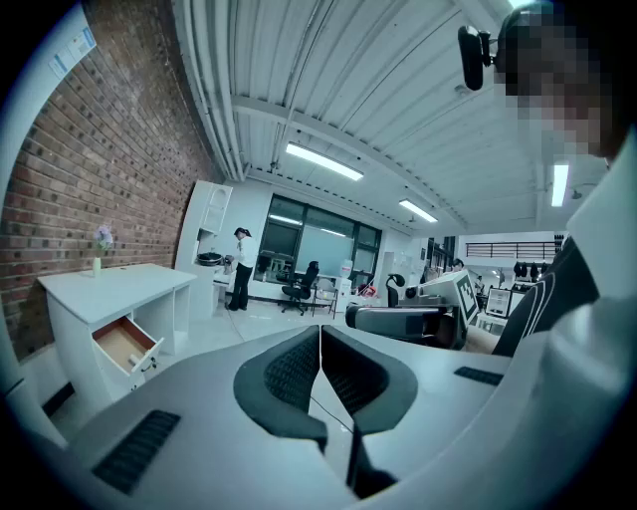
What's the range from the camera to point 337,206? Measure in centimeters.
409 cm from the camera.

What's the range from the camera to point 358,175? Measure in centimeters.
224 cm from the camera.

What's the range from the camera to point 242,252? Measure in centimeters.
253 cm from the camera.

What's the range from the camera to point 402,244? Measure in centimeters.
449 cm from the camera.

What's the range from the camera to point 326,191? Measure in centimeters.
391 cm from the camera.

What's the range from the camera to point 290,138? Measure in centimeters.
215 cm from the camera.

